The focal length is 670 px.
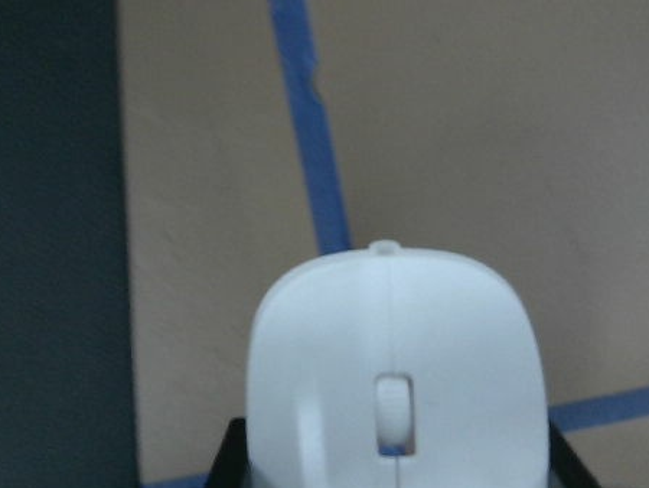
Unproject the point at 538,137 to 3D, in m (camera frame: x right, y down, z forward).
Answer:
(0.062, -0.031, 0.193)

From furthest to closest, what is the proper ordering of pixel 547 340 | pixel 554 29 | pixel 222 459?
pixel 547 340 → pixel 554 29 → pixel 222 459

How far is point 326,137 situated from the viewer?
19.0cm

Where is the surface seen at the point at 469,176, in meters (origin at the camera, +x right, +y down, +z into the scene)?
(0.042, -0.020, 0.195)

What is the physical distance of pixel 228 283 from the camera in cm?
19.8

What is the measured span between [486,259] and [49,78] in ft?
0.439

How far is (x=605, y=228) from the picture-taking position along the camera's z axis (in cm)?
20.1

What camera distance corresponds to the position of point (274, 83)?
0.185 m

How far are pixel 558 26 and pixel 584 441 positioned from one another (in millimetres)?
129

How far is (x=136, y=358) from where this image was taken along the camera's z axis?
0.202 meters

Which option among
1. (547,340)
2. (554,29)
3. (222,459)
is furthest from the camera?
(547,340)

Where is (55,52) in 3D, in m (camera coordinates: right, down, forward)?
(-0.072, -0.051, 0.179)

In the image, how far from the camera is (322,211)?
19.5 cm

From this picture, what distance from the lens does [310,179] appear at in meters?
0.192

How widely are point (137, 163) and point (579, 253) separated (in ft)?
0.435

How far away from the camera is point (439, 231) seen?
0.198 meters

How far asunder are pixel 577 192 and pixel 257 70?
100 millimetres

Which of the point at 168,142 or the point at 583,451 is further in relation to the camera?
the point at 583,451

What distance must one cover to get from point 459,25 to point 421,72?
0.66 inches

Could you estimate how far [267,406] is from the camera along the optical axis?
0.128 meters

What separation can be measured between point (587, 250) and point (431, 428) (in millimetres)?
103

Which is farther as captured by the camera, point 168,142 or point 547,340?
point 547,340

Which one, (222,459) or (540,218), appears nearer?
(222,459)
